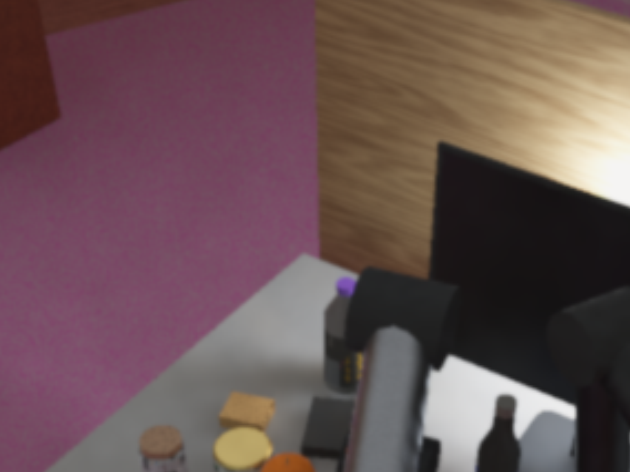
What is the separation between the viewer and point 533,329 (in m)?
1.42

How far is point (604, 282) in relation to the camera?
1.31m

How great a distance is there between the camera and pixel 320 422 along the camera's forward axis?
1.57m

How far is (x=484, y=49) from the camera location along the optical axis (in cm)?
159.4

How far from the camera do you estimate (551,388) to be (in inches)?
57.21

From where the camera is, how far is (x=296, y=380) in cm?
167.7

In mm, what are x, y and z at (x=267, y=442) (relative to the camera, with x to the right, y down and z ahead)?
(-71, 303, 1519)

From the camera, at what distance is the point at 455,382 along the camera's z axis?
1665mm

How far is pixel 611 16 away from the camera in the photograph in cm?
144.9

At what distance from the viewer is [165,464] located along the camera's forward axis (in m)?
1.41
